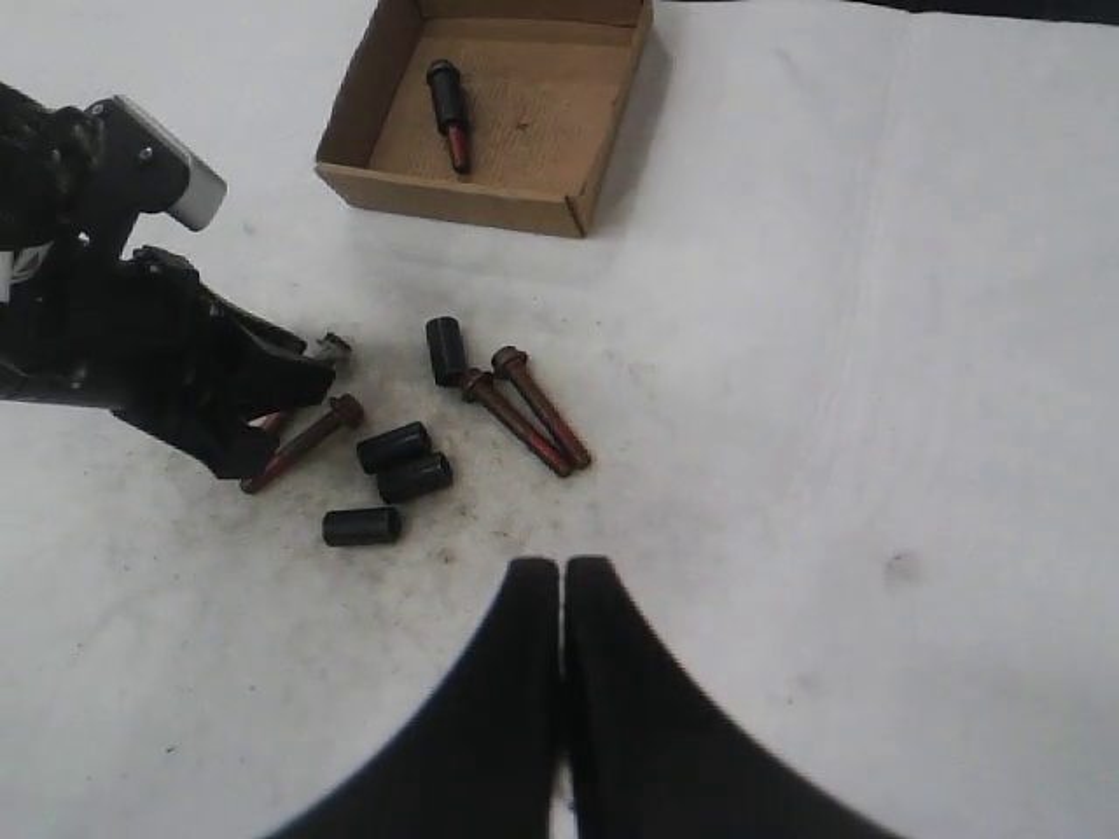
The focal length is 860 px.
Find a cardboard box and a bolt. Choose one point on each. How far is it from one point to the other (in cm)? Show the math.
Cardboard box: at (546, 65), depth ≈ 51.6 cm
Bolt: at (511, 362), depth ≈ 43.4 cm
Difference in the image plane ≈ 18.0 cm
Depth difference = 51.6 - 43.4 = 8.2 cm
Distance = √(difference in the image plane² + depth difference²) = √(18.0² + 8.2²) = 19.8 cm
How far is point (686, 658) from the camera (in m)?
0.375
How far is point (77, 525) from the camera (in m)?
0.472
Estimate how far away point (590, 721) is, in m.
0.080
